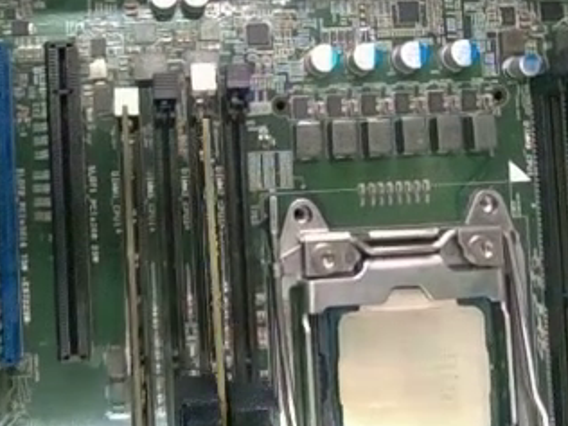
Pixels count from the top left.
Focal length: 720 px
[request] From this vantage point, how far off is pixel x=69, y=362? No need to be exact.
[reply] Maybe 20 cm.
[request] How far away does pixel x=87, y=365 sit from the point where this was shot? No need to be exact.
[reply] About 20 cm.
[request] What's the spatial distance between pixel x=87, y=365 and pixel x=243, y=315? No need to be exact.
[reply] roughly 5 cm
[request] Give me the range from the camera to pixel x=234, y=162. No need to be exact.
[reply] Maybe 21 cm.
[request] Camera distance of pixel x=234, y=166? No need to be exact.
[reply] Roughly 21 cm.
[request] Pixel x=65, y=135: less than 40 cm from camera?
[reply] Yep.
